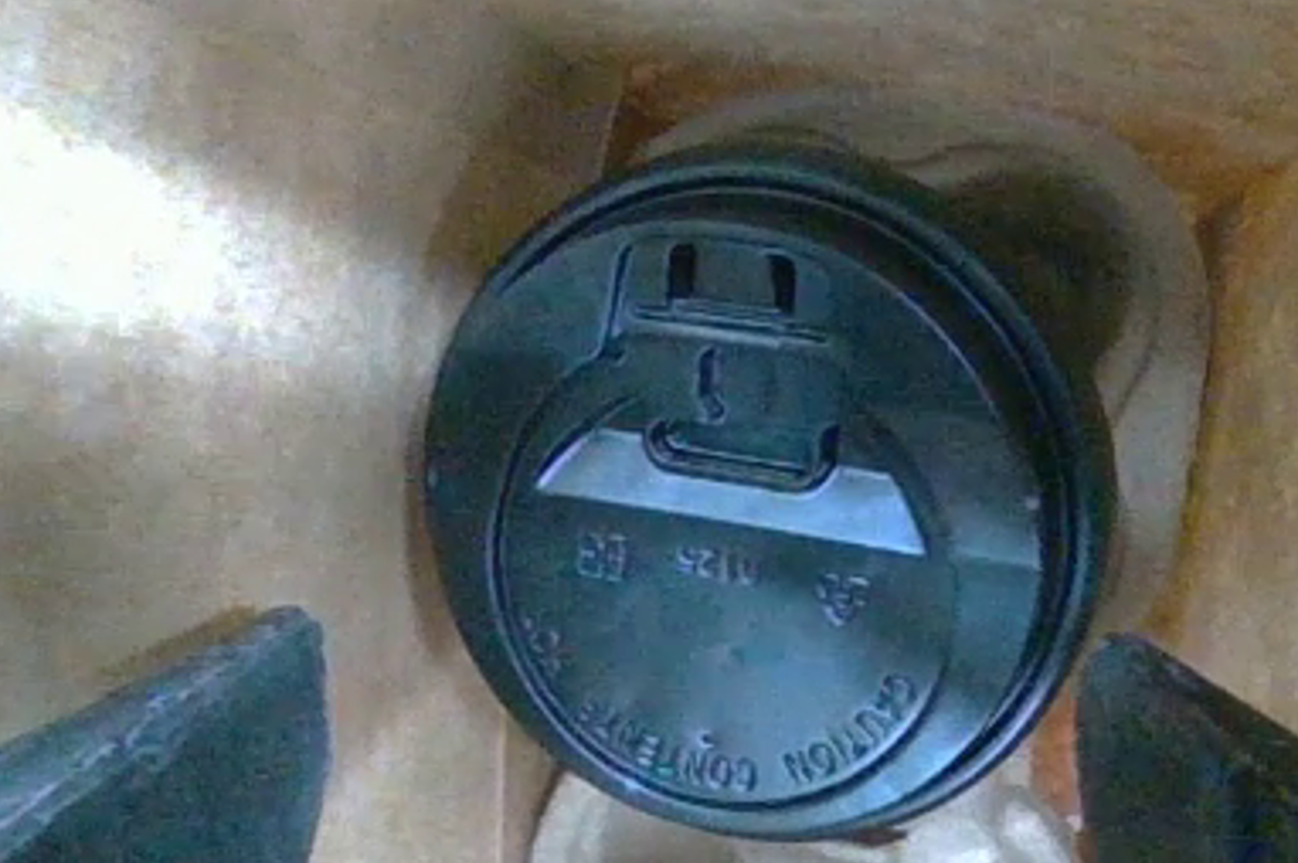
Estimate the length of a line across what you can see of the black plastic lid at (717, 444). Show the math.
Physical span ≈ 9.0 cm
Opposite edges: (540, 229), (985, 770)
Span in pixels = √((985 - 540)² + (770 - 229)²) = 701 px
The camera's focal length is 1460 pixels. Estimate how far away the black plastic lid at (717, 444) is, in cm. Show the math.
Depth = focal length · physical span / span in pixels = 1460 · 9.0 / 701 = 18.7 cm
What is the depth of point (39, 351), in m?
0.132
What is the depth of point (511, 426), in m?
0.193
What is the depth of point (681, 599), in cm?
19.3
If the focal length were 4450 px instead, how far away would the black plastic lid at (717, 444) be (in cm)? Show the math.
Depth = focal length · physical span / span in pixels = 4450 · 9.0 / 701 = 57.1 cm
